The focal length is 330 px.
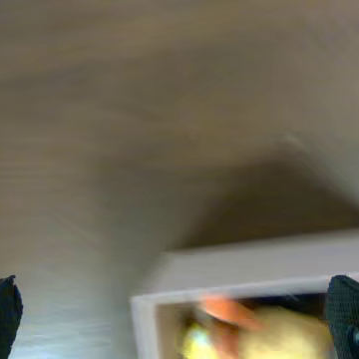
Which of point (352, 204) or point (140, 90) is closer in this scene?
point (352, 204)

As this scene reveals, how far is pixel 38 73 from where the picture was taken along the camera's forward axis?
296 mm

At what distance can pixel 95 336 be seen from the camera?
295mm

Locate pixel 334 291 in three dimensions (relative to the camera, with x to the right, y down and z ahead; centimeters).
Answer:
(4.4, 3.2, 9.2)

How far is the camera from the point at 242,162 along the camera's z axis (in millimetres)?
271

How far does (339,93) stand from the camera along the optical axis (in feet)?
0.848

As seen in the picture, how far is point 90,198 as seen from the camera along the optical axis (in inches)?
11.51

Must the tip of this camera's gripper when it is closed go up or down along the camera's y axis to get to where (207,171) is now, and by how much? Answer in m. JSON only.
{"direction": "up", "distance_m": 0.040}

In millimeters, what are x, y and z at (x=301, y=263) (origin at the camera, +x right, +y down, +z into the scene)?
(81, 56, 216)

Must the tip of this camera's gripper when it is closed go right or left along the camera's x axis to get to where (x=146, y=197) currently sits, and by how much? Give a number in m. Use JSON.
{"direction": "left", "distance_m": 0.027}

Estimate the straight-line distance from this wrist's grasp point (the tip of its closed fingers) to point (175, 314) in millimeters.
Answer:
186

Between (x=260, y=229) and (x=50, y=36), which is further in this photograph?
(x=50, y=36)

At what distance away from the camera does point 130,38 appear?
28.3 cm

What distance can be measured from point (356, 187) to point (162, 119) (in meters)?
0.167

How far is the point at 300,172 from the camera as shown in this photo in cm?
26.5

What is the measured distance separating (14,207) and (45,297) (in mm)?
90

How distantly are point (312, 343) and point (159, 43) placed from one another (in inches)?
10.38

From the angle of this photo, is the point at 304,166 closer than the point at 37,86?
Yes

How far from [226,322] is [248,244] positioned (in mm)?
65

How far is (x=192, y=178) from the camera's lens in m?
0.278

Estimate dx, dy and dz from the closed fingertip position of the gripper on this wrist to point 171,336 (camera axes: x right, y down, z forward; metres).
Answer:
(-0.004, 0.091, 0.162)

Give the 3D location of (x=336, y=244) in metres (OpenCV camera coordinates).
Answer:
(0.119, 0.050, 0.245)

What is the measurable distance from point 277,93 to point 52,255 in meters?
0.246

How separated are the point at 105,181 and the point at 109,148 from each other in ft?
0.097

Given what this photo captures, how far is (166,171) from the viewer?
28.1cm
